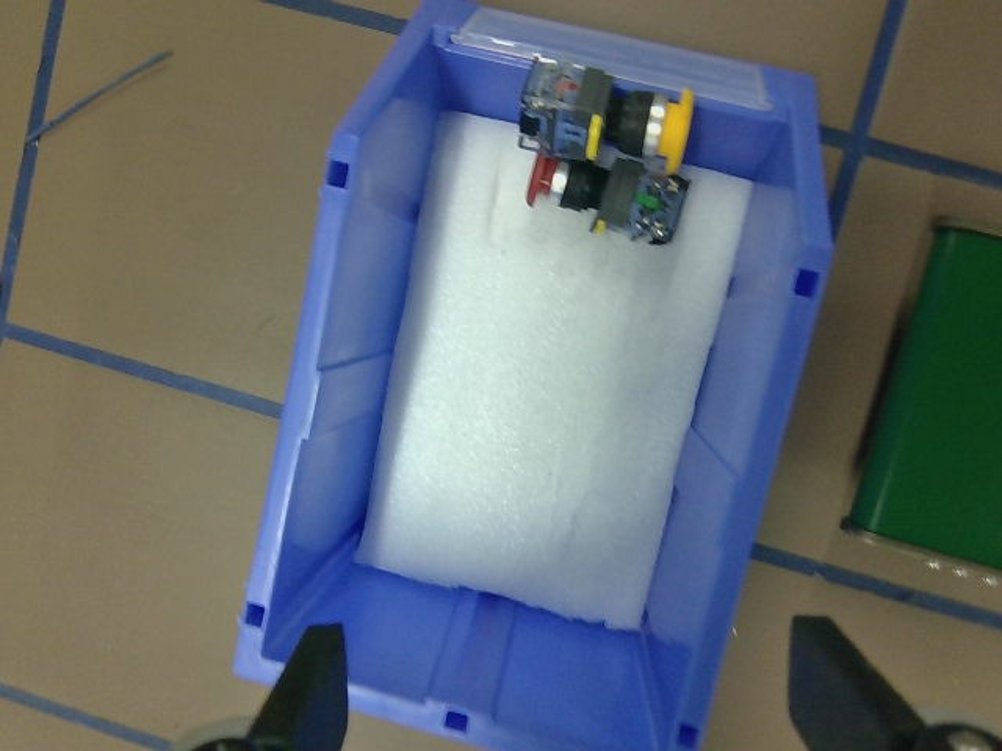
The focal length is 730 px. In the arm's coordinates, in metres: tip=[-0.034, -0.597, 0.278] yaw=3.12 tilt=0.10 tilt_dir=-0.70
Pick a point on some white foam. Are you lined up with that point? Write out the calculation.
White foam: pixel (555, 343)
Where the gripper would land: (566, 458)
Gap right in the picture ≈ -0.004 m
Gap up in the picture ≈ 0.065 m
Picture right, in the arm's axes = (cos(yaw), sin(yaw)) = (cos(3.12), sin(3.12)) = (-1.000, 0.022)
Picture up, in the arm's axes = (-sin(yaw), cos(yaw)) = (-0.022, -1.000)
Move = gap right * picture right + gap up * picture up = -0.004 * (-1.000, 0.022) + 0.065 * (-0.022, -1.000) = (0.003, -0.065) m
Goal = tip + move = (-0.034, -0.597) + (0.003, -0.065) = (-0.031, -0.662) m
Length of the move = sqrt(0.003^2 + (-0.065)^2) = 0.065 m
Lined up (within 0.02 m)? 0.065 >= 0.02, so no
